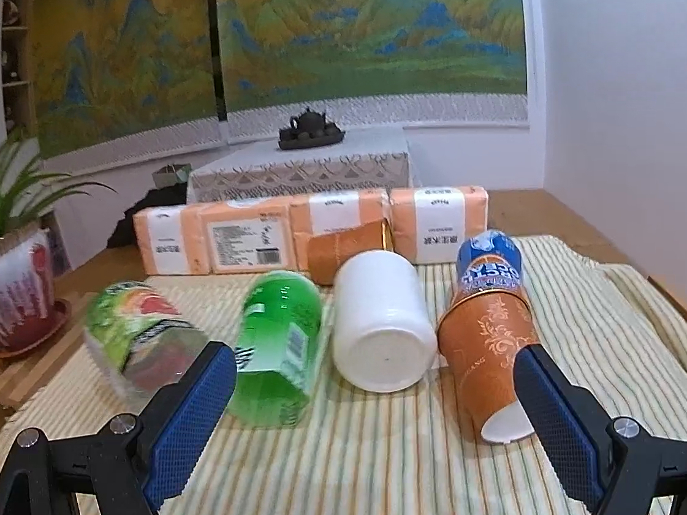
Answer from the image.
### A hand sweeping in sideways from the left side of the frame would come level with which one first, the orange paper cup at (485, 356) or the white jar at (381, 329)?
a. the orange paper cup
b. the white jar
b

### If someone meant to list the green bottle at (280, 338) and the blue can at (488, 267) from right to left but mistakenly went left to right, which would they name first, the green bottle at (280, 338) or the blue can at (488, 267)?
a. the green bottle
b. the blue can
a

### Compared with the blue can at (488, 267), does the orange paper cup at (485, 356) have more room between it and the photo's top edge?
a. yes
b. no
a

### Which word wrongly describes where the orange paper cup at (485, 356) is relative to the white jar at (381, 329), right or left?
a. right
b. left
b

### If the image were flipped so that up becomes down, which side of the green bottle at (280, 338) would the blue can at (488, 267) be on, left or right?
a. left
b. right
b

